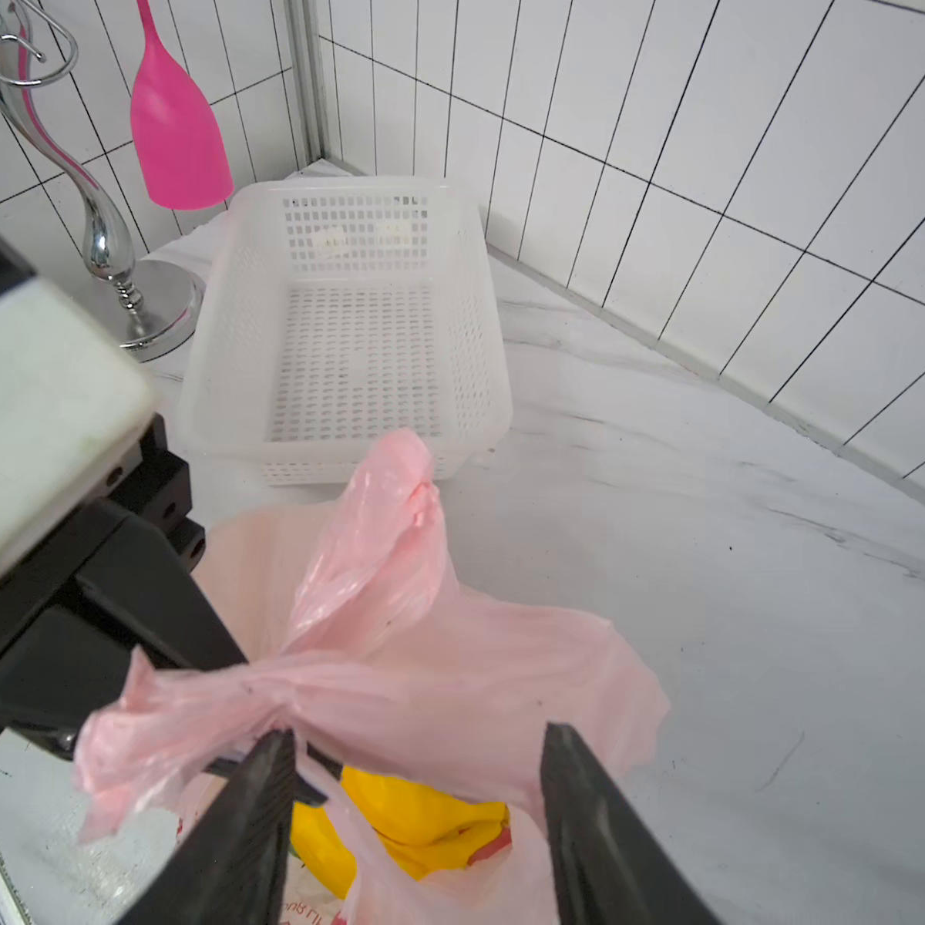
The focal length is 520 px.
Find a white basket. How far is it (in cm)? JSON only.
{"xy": [349, 329], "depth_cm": 61.1}
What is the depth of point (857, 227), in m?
0.426
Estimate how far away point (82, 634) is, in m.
0.120
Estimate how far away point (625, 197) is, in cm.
55.3
